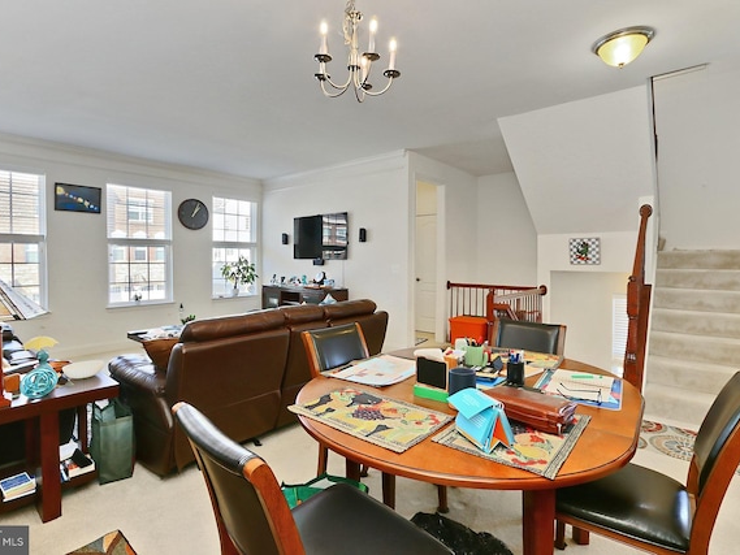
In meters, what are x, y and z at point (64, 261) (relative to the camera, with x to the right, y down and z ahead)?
(-4.01, -0.20, 5.04)

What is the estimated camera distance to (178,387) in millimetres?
2119

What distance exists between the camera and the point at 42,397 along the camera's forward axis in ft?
6.20

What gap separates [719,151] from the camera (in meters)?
4.27

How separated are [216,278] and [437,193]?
157 inches

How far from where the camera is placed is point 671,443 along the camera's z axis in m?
2.75

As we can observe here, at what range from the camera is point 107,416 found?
7.11ft

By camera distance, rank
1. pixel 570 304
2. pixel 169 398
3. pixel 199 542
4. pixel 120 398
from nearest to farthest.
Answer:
pixel 199 542 < pixel 169 398 < pixel 120 398 < pixel 570 304

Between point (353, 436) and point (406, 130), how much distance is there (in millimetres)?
3924

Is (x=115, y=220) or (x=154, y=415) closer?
(x=154, y=415)

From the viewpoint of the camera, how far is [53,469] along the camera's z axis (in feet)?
6.16

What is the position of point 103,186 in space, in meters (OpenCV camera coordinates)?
(-3.71, -1.26, 5.36)

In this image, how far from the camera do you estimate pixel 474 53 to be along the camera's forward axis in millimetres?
2820

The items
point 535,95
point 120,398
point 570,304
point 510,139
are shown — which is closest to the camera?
point 120,398

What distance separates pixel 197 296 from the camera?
642 cm

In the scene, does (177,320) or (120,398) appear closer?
(120,398)

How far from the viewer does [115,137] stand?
466cm

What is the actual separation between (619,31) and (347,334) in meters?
2.54

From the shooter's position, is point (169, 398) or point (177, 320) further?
point (177, 320)

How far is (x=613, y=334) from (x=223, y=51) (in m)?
5.36

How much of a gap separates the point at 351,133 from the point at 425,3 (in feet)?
7.73

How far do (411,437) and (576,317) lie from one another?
492cm

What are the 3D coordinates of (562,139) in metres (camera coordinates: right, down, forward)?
(1.90, -1.37, 4.02)
